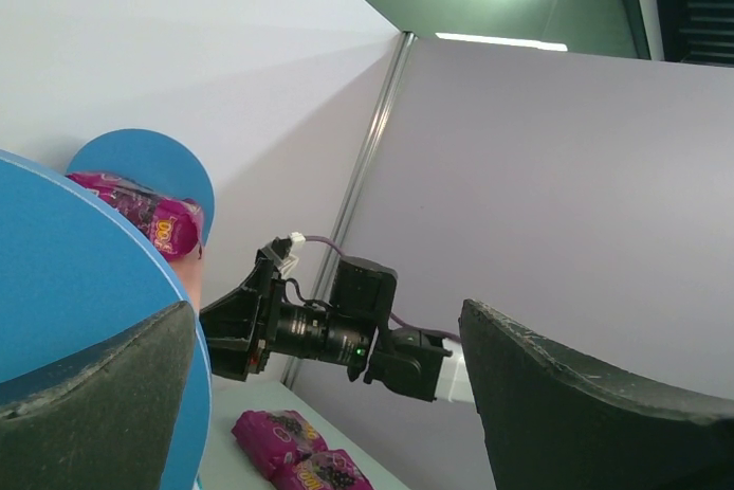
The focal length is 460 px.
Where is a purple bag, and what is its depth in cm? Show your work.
Position in the image: (324, 482)
Edges: (273, 478), (365, 478)
Apparent size = 365 - 273 = 92 px
Physical size: about 16.8 cm
Distance from the camera = focal length * physical size / apparent size = 460 * 16.8 / 92 = 84.0 cm
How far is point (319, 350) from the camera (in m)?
0.491
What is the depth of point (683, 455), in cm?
5.5
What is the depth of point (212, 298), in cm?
95.6
